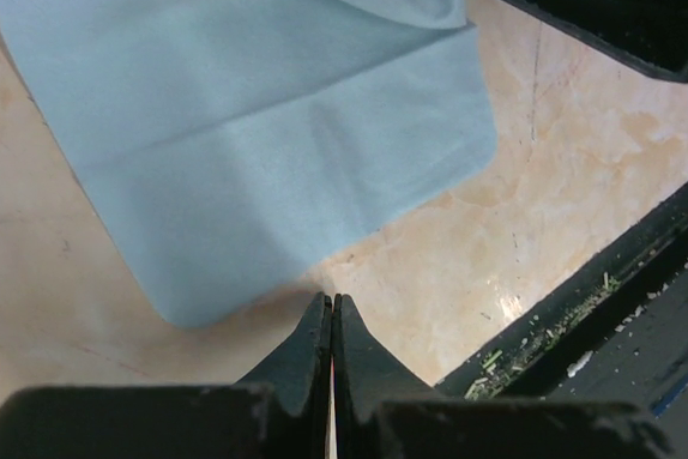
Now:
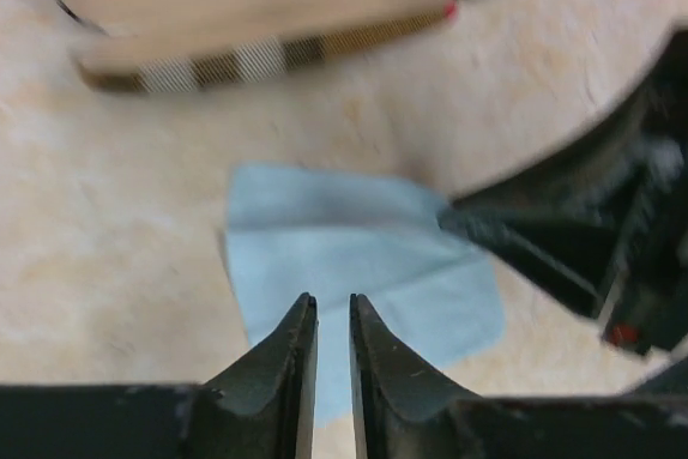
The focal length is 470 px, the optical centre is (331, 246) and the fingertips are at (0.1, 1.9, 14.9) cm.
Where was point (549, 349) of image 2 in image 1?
[552, 174]
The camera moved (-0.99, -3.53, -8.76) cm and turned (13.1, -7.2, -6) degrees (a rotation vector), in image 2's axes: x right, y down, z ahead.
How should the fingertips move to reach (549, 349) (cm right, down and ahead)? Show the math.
Match in image 1: (552, 174)
Lens distortion: small
With the camera's turn undone = (552, 174) rotated by (-13.1, 7.2, 6) degrees = (629, 309)
Parallax in x = 629 - 549 = 80 px
Pixels from centre = 629 - 331 = 298 px
Depth = (focal length * move right - pixels from centre * move ahead) / parallax = (470 * (-0.99) - 298 * (-8.76)) / 80 = (-465.3 - (-2610.48)) / 80 = 2145.18 / 80 = 26.8 cm
Right of the camera: about 12.6 cm
Down from the camera: about 5.9 cm
Offset = (right, down, depth) - fingertips = (12.6, 5.9, 26.8) - (0.1, 1.9, 14.9) = (12.5, 4.0, 11.9) cm
If I closed now, would that point be between the fingertips? no
